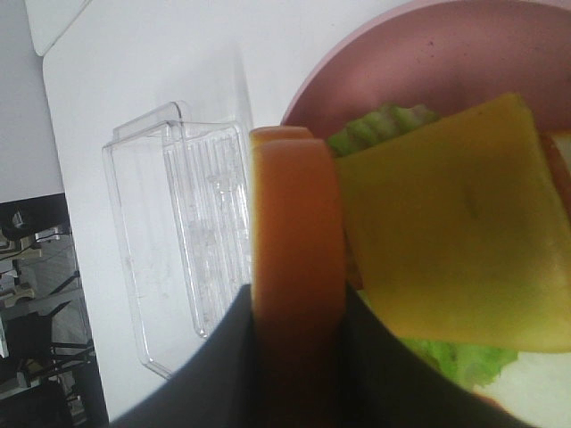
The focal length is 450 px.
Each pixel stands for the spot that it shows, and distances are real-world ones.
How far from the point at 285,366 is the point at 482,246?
0.284 feet

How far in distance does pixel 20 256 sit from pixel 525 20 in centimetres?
408.9

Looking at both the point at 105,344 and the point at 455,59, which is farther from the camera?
the point at 105,344

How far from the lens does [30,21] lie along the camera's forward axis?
1.997 feet

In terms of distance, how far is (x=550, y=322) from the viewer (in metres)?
0.14

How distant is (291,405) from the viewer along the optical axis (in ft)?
0.30

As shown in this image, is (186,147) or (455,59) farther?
(186,147)

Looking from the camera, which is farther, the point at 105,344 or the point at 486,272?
the point at 105,344

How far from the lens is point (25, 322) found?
233.4cm

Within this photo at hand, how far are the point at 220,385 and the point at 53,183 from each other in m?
0.64

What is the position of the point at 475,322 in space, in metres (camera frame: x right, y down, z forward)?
(0.065, 0.043, 0.154)

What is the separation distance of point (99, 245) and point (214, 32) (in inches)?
13.93

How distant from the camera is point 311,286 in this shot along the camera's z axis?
9.2 centimetres

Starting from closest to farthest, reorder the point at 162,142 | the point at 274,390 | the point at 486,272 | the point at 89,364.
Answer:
the point at 274,390 < the point at 486,272 < the point at 162,142 < the point at 89,364

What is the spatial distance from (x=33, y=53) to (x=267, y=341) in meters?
0.66

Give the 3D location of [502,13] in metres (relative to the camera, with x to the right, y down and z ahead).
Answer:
(0.069, -0.059, 0.144)

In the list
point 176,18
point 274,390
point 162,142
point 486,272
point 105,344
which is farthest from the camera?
point 105,344

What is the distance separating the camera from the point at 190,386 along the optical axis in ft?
0.24

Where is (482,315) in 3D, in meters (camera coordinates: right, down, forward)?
(0.066, 0.040, 0.151)

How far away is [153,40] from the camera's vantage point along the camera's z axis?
36.7 centimetres

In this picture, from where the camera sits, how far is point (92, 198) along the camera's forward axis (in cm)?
54.4

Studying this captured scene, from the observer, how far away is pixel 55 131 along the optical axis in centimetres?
61.2
